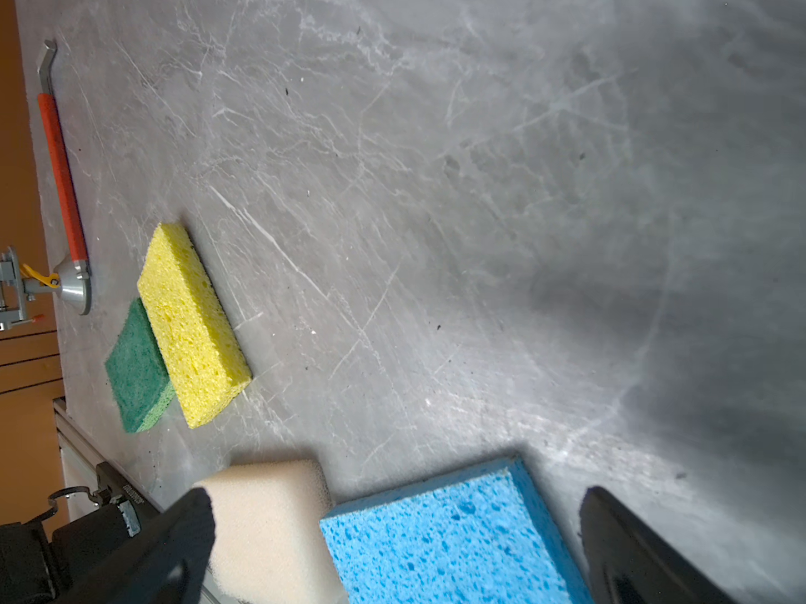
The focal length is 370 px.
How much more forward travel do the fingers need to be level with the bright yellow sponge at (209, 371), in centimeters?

Something like 13.9 cm.

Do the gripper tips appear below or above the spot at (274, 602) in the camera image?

The gripper tips appear above the spot at (274, 602) in the camera image.

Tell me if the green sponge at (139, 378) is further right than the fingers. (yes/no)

no

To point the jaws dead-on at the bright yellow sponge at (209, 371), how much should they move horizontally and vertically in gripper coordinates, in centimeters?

The gripper should go 12.7 cm to the left and 6.6 cm down.

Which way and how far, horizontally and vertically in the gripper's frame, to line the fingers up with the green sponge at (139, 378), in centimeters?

The sideways and vertical offset from the gripper's axis to the green sponge at (139, 378) is 21.8 cm to the left and 11.0 cm down.

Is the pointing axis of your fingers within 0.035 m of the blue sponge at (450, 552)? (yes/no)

no

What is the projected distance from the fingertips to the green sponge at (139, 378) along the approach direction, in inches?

Around 7.4 in forward.

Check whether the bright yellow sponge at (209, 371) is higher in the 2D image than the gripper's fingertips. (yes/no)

Yes.

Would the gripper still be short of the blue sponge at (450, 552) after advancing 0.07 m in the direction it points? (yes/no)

no

